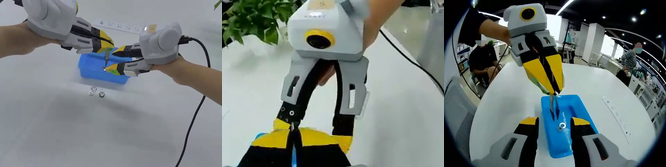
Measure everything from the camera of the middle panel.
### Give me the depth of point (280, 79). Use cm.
It's roughly 49.9 cm from the lens.

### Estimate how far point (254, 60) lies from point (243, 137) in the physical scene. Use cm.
I get 48.3 cm.

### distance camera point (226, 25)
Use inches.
22.1 in, roughly.

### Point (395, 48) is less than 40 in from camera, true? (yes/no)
yes

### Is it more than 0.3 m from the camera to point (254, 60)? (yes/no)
yes

